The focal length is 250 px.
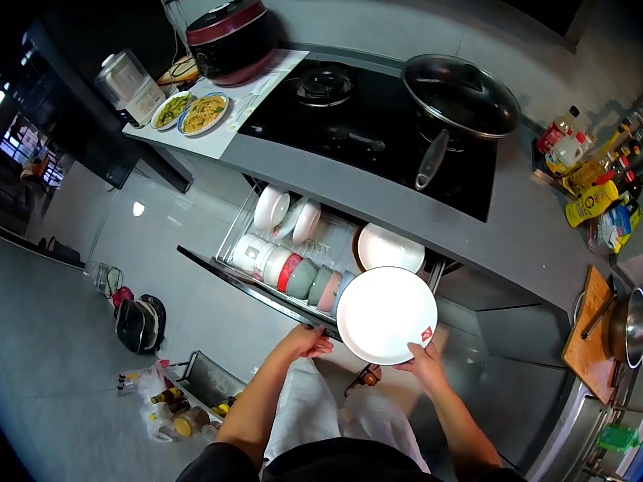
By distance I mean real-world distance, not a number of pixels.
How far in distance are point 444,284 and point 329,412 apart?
37.48 inches

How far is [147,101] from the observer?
73.3cm

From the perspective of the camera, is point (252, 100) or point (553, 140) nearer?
point (553, 140)

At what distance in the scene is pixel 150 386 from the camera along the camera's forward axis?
75.2 centimetres

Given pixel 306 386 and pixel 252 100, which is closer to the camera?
pixel 306 386

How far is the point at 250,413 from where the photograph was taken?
12.15 inches

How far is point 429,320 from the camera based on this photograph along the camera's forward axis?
44.9cm

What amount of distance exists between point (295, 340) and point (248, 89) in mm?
836

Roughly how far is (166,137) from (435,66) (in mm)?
942

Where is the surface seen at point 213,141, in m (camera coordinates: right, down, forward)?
(-0.350, -0.321, 0.696)

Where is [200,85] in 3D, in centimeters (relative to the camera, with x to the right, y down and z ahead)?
(-53.4, -67.6, 82.6)

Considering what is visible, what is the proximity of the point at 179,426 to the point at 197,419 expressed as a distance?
11.5 centimetres

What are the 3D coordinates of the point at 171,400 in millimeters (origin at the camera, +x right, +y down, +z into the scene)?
(-700, 711, 796)

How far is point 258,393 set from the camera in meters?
0.343

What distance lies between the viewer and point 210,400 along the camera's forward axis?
3.652 feet

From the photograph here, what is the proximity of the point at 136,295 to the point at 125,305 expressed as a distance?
7.06 inches

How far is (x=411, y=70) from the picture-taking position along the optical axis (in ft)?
1.588

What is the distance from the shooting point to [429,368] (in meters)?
0.363

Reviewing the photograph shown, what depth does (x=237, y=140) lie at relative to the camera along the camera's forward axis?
2.223 feet

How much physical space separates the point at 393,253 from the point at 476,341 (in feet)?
2.788
